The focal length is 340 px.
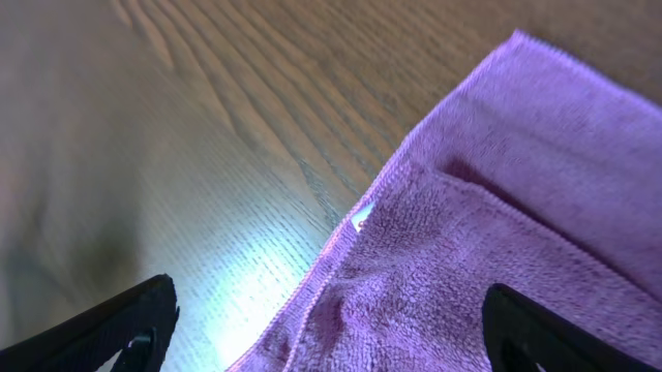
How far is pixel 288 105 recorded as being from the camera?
0.213 m

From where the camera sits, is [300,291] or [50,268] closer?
[300,291]

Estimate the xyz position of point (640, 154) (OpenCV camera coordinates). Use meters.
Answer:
(0.144, -0.014, 0.153)

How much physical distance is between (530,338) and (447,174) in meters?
0.115

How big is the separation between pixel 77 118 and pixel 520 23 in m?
0.323

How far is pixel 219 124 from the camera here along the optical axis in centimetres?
22.8

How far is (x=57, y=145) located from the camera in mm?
276

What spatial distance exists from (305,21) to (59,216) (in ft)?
0.811

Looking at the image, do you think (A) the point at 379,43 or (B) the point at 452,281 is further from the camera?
(A) the point at 379,43

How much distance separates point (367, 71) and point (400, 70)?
0.019 metres

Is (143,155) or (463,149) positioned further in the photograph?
(143,155)

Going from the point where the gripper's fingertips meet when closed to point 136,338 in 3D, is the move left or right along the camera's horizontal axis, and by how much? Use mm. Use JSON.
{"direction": "left", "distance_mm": 45}

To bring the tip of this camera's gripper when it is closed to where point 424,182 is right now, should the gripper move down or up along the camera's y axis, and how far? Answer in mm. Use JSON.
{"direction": "up", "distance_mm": 36}

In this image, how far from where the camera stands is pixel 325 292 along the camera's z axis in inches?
7.47

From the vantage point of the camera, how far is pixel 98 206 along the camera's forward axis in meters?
0.256

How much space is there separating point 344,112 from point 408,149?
4.5cm

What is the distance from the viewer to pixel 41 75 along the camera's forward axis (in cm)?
29.1

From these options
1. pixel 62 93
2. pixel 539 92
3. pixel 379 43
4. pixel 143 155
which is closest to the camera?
pixel 539 92

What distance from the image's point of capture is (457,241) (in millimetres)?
174

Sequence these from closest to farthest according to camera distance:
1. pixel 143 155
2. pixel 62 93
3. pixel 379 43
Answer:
pixel 379 43, pixel 143 155, pixel 62 93

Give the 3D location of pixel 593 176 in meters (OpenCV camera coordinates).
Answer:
(0.126, -0.004, 0.158)

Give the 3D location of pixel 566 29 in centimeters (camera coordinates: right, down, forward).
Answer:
(12.0, -7.8, 16.7)

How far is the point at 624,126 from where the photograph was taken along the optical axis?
0.512 ft

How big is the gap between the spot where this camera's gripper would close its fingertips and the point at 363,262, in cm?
9.4

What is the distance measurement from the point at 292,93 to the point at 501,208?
0.451ft

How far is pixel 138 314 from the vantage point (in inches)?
3.09

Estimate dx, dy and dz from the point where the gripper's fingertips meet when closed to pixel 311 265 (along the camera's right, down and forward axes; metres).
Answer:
(-0.009, 0.012, 0.100)
